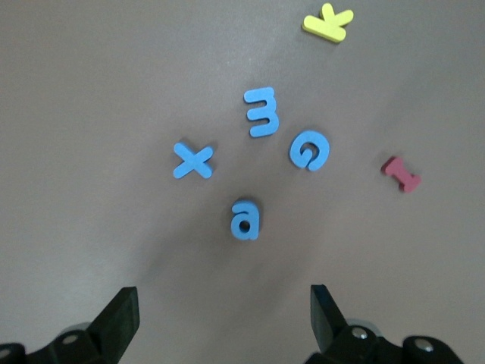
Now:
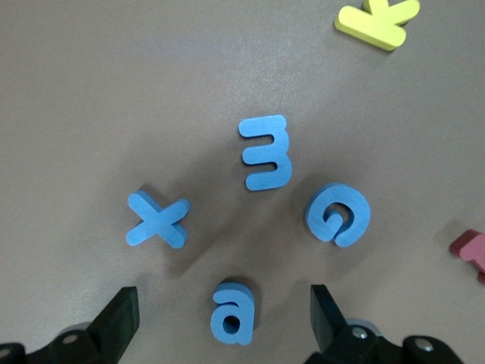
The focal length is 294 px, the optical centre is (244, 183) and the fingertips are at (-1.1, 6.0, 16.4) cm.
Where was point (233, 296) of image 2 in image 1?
[245, 207]
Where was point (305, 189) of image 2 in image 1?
[288, 135]
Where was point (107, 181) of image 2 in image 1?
[158, 137]
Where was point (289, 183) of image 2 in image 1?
[278, 131]
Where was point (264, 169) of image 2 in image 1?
[261, 123]
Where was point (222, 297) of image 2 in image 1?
[238, 209]
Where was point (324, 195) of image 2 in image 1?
[300, 137]
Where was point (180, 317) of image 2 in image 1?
[210, 225]
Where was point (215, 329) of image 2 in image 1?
[234, 230]
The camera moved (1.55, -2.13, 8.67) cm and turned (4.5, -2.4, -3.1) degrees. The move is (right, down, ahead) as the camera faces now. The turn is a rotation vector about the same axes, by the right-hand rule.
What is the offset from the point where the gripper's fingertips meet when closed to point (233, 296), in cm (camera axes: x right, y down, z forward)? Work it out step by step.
Match in image 1: (245, 207)
Lens distortion: small
Corrected for the turn = (245, 207) rotated by (-4.5, 2.4, 3.1) degrees = (255, 231)
Parallax in y = 231 - 296 = -65 px
Pixels from centre = 231 - 183 = 48 px
Depth = (focal length * move down - pixels from centre * move ahead) / parallax = (294 * (-2.13) - 48 * 8.67) / (-65) = (-626.22 - 416.16) / (-65) = -1042.38 / (-65) = 16.0 cm
Right of the camera = (x - centre x) * depth / focal length = (233 - 244) * 16.0 / 294 = -0.6 cm
Down from the camera = (y - centre y) * depth / focal length = (296 - 183) * 16.0 / 294 = 6.1 cm
From the fingertips = (right, down, depth) - fingertips = (-0.6, 6.1, 16.0) - (-1.1, 6.0, 16.4) = (0.5, 0.1, -0.4) cm
If I closed now, would that point be between the fingertips? yes
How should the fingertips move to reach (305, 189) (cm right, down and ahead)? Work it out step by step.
Match in image 1: (288, 135)
Lens distortion: small
Corrected for the turn = (288, 135) rotated by (-4.5, 2.4, 3.1) degrees = (302, 161)
Parallax in y = 161 - 189 = -28 px
Pixels from centre = 161 - 183 = -22 px
Depth = (focal length * move down - pixels from centre * move ahead) / parallax = (294 * (-2.13) - (-22) * 8.67) / (-28) = (-626.22 - (-190.74)) / (-28) = -435.48 / (-28) = 15.6 cm
Right of the camera = (x - centre x) * depth / focal length = (305 - 244) * 15.6 / 294 = 3.2 cm
Down from the camera = (y - centre y) * depth / focal length = (189 - 183) * 15.6 / 294 = 0.3 cm
From the fingertips = (right, down, depth) - fingertips = (3.2, 0.3, 15.6) - (-1.1, 6.0, 16.4) = (4.3, -5.7, -0.8) cm
If I closed now, would that point be between the fingertips? no
